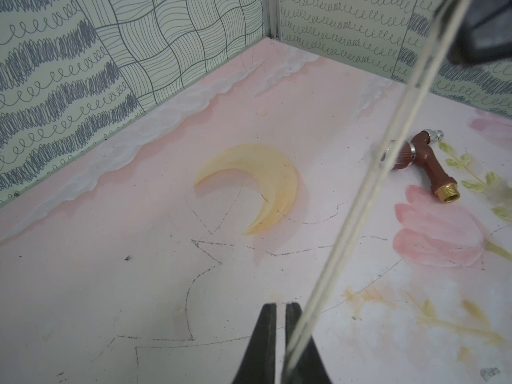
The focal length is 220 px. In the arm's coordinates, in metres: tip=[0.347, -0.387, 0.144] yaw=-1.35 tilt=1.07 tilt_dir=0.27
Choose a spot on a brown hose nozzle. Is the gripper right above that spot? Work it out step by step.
Brown hose nozzle: at (417, 152)
Going straight down, the gripper lands at: (296, 335)
Gap right in the image ~ 0.175 m
Gap up in the image ~ 0.199 m
Image right, in the arm's axes = (cos(yaw), sin(yaw)) = (cos(-1.35), sin(-1.35)) = (0.219, -0.976)
Image up, in the arm's axes = (-sin(yaw), cos(yaw)) = (0.976, 0.219)
Move = gap right * image right + gap up * image up = 0.175 * (0.219, -0.976) + 0.199 * (0.976, 0.219) = (0.233, -0.127) m
Target = tip + move = (0.347, -0.387) + (0.233, -0.127) = (0.580, -0.514) m
Distance to move = sqrt(0.233**2 + (-0.127)**2) = 0.265 m
Lined up (within 0.02 m)? 0.265 >= 0.02, so no
